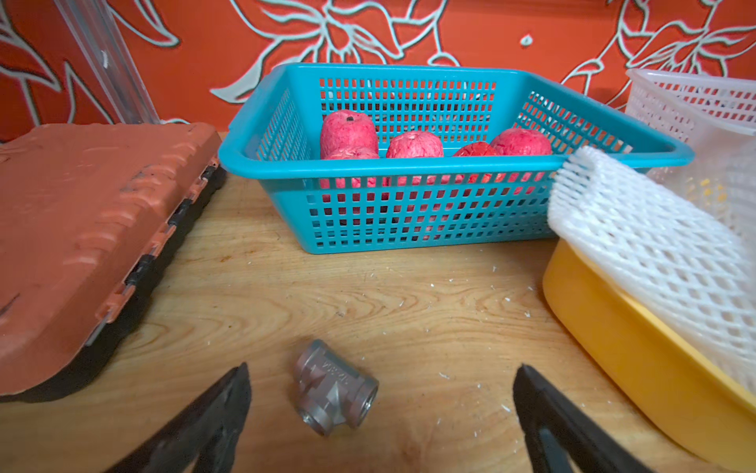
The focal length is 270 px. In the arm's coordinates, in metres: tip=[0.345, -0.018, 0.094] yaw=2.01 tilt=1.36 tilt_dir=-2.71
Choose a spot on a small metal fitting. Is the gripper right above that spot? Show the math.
Small metal fitting: at (337, 398)
Where the gripper would land: (377, 449)
Gap right in the picture: about -0.023 m
Gap up in the picture: about 0.015 m
Picture right, in the arm's axes = (cos(yaw), sin(yaw)) = (cos(2.01), sin(2.01)) = (-0.425, 0.905)
Picture up, in the arm's axes = (-sin(yaw), cos(yaw)) = (-0.905, -0.425)
Move = gap right * picture right + gap up * picture up = -0.023 * (-0.425, 0.905) + 0.015 * (-0.905, -0.425) = (-0.004, -0.027) m
New position = tip + move = (0.345, -0.018) + (-0.004, -0.027) = (0.341, -0.045) m
Distance to move = sqrt((-0.004)^2 + (-0.027)^2) = 0.027 m
Lined up (within 0.02 m)? 0.027 >= 0.02, so no
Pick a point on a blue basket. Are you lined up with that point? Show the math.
Blue basket: at (374, 204)
Where the gripper would land: (377, 449)
Gap right in the picture: about -0.006 m
Gap up in the picture: about 0.121 m
Picture right, in the arm's axes = (cos(yaw), sin(yaw)) = (cos(2.01), sin(2.01)) = (-0.425, 0.905)
Picture up, in the arm's axes = (-sin(yaw), cos(yaw)) = (-0.905, -0.425)
Move = gap right * picture right + gap up * picture up = -0.006 * (-0.425, 0.905) + 0.121 * (-0.905, -0.425) = (-0.107, -0.057) m
New position = tip + move = (0.345, -0.018) + (-0.107, -0.057) = (0.238, -0.075) m
Distance to move = sqrt((-0.107)^2 + (-0.057)^2) = 0.121 m
Lined up (within 0.02 m)? 0.121 >= 0.02, so no
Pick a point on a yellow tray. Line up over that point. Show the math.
Yellow tray: at (691, 399)
Where the gripper would land: (377, 449)
Gap right in the picture: about 0.158 m
Gap up in the picture: about 0.011 m
Picture right, in the arm's axes = (cos(yaw), sin(yaw)) = (cos(2.01), sin(2.01)) = (-0.425, 0.905)
Picture up, in the arm's axes = (-sin(yaw), cos(yaw)) = (-0.905, -0.425)
Move = gap right * picture right + gap up * picture up = 0.158 * (-0.425, 0.905) + 0.011 * (-0.905, -0.425) = (-0.077, 0.138) m
New position = tip + move = (0.345, -0.018) + (-0.077, 0.138) = (0.268, 0.120) m
Distance to move = sqrt((-0.077)^2 + 0.138^2) = 0.158 m
Lined up to begin with (within 0.02 m)? 0.158 >= 0.02, so no
